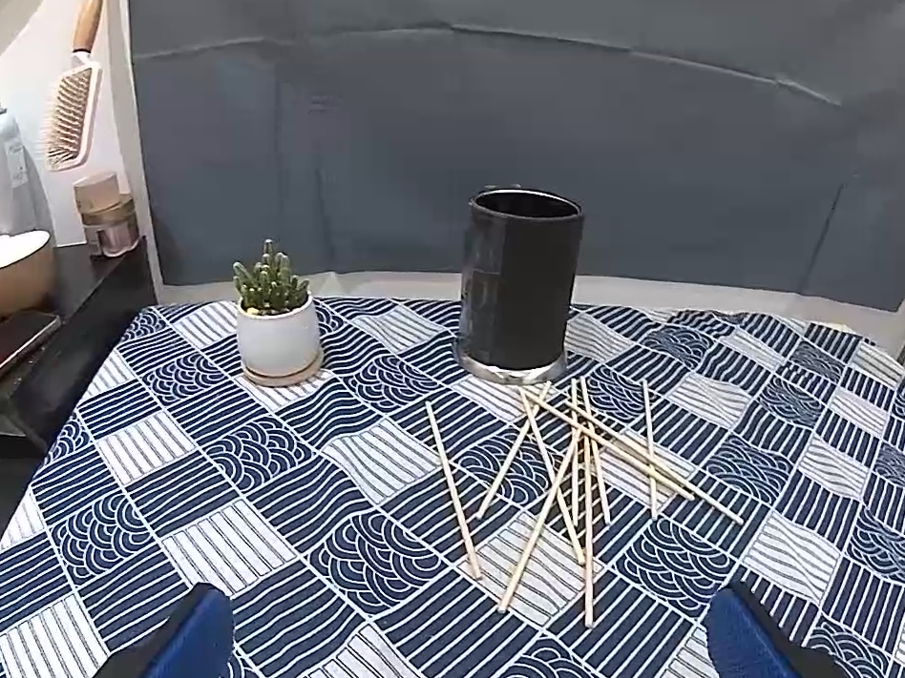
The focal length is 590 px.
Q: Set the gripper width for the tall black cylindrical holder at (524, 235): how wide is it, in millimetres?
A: 103mm
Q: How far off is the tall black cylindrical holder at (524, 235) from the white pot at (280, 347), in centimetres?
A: 23.8cm
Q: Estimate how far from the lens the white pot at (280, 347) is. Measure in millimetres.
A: 510mm
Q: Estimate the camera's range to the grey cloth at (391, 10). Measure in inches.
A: 20.8in
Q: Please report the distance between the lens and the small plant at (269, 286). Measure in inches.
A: 19.5in
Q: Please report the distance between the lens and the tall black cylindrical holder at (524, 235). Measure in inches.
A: 18.9in
